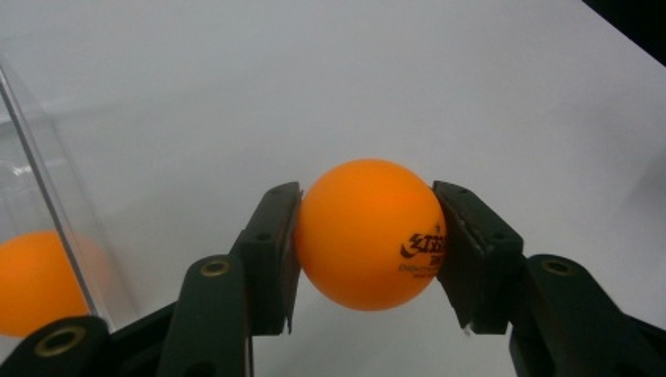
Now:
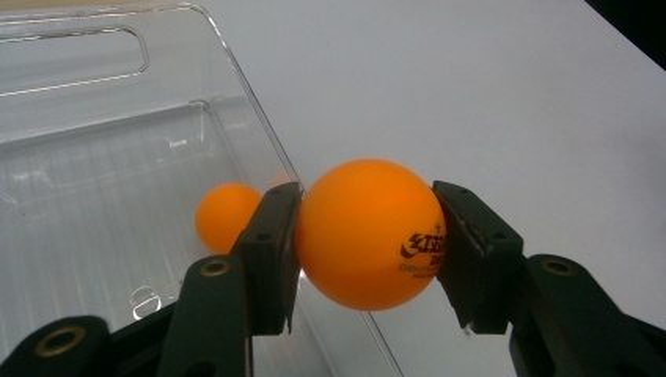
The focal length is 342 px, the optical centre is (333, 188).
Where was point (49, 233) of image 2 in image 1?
out of view
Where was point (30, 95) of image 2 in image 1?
out of view
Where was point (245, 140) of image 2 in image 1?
[99, 160]
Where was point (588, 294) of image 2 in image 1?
on the gripper
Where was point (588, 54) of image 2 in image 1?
[536, 17]
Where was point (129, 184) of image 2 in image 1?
out of view
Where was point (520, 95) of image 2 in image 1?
[459, 70]
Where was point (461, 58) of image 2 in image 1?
[388, 33]
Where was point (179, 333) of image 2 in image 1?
on the gripper
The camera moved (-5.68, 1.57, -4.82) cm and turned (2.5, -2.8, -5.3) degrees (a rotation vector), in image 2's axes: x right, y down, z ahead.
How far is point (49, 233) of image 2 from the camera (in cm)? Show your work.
In image 1: out of view, so can't triangulate
Estimated depth ≈ 18.5 cm
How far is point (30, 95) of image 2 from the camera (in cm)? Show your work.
In image 1: out of view, so can't triangulate
Estimated depth ≈ 22.0 cm
